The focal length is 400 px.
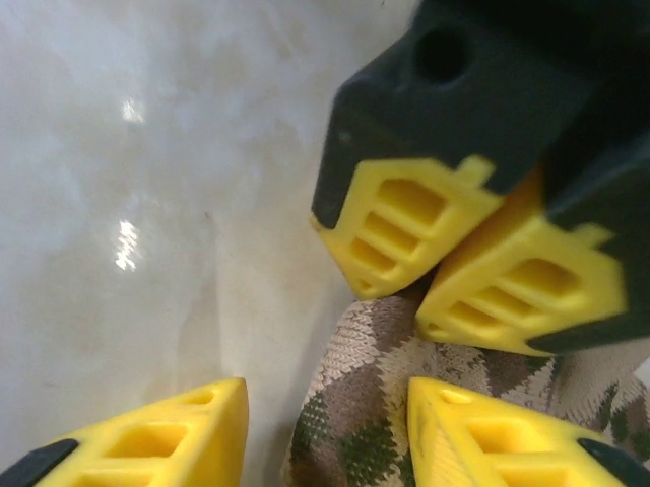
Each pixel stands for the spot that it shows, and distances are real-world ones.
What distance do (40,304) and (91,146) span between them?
37mm

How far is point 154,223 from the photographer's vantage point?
0.311 feet

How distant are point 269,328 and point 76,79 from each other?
7.5cm

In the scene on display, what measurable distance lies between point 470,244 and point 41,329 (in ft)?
0.283

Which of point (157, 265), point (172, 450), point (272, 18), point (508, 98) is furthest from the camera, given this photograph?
point (272, 18)

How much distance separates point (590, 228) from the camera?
4.5 centimetres

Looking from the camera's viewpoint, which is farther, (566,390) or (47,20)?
(566,390)

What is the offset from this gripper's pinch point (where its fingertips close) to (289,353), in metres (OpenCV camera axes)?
(-0.010, -0.007, 0.013)

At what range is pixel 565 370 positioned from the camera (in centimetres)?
13.0

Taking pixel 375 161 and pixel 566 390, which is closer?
pixel 375 161

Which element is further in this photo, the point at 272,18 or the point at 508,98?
the point at 272,18

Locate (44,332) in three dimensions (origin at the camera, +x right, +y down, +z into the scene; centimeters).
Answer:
(-5.8, 1.7, 8.1)

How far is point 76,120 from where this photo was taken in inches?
3.54

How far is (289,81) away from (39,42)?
0.061 m

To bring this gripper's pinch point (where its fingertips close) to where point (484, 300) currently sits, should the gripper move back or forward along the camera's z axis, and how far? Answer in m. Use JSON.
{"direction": "back", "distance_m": 0.023}

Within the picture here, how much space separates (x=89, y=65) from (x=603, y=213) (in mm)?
107

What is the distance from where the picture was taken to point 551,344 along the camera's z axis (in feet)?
0.233

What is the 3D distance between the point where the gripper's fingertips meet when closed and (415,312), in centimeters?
2.9

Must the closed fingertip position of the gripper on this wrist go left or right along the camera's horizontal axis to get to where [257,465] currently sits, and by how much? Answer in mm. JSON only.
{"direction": "left", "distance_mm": 17}

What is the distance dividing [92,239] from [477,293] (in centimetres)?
8.1

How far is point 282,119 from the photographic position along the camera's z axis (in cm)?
11.5

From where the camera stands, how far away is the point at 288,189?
113mm

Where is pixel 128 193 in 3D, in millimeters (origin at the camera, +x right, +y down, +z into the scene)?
(-46, -13, 93)

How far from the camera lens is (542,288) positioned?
6.0 cm

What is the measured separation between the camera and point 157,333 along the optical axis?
0.300ft

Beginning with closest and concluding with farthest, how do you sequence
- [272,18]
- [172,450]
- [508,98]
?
[508,98]
[172,450]
[272,18]

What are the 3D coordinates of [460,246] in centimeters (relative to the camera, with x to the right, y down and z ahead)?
(2.5, 0.0, 7.5)
